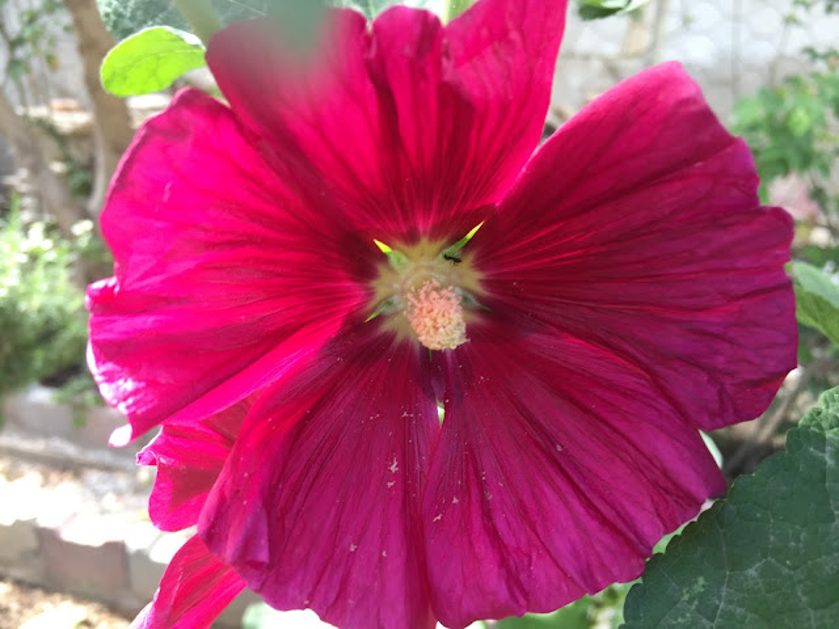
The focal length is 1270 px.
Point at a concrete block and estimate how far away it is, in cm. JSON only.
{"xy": [87, 557], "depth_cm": 137.8}
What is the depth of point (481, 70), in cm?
29.4
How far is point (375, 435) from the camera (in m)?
0.357
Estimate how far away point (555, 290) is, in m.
0.357
